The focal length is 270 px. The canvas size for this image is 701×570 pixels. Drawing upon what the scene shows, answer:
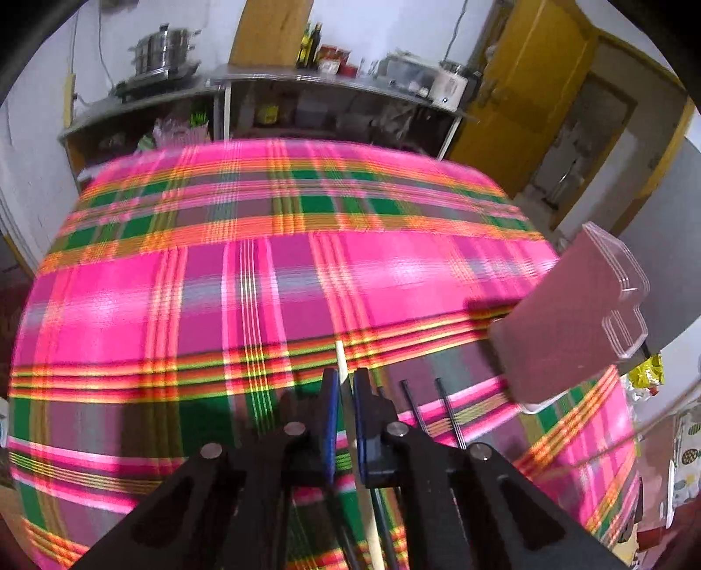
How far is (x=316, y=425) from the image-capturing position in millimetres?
82

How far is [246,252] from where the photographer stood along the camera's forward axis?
8.52 inches

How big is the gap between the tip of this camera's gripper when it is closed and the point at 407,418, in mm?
71

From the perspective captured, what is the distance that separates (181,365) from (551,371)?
0.28 metres

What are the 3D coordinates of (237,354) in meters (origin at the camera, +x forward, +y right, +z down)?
(0.167, -0.074, 0.032)

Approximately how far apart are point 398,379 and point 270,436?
5.00 inches

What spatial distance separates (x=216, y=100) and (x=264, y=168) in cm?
75.8

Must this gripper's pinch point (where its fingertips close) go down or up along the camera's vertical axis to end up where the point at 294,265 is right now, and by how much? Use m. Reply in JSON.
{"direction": "up", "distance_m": 0.069}

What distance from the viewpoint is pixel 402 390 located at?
7.15 inches

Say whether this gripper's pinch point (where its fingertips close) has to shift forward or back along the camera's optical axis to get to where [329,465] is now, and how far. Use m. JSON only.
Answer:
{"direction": "back", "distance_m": 0.062}

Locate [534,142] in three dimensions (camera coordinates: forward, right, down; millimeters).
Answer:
(1213, 1245, -1091)

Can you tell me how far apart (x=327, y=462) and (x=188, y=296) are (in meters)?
0.17

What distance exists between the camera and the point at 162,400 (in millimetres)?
136

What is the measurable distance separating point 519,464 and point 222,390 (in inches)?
9.31

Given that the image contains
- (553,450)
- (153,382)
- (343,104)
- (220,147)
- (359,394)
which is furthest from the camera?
(343,104)

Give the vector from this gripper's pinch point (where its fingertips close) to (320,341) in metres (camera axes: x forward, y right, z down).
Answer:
(0.058, -0.019, -0.010)

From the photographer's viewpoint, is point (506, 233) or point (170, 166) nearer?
point (170, 166)

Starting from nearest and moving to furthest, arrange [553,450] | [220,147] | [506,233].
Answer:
[553,450], [220,147], [506,233]

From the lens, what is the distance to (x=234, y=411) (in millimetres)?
147

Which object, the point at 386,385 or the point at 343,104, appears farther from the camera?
the point at 343,104

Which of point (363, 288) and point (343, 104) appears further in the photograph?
point (343, 104)

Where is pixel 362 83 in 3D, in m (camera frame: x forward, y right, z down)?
(0.831, 0.062, -0.922)

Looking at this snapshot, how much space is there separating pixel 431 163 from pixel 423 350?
1.338 ft

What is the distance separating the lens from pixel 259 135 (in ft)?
3.63

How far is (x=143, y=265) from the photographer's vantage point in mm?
184

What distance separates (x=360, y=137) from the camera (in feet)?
3.97

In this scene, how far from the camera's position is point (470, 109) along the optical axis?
0.98 m
